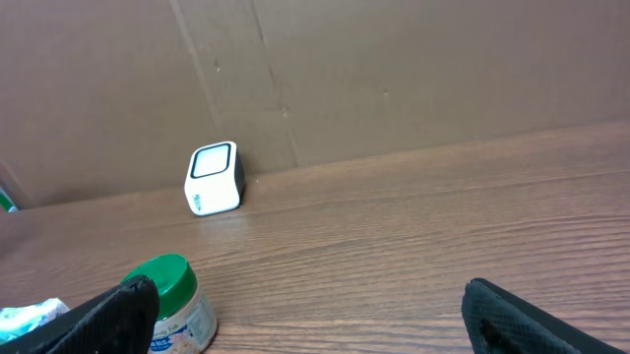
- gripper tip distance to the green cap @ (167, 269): 24.5 centimeters
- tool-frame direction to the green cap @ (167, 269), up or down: down
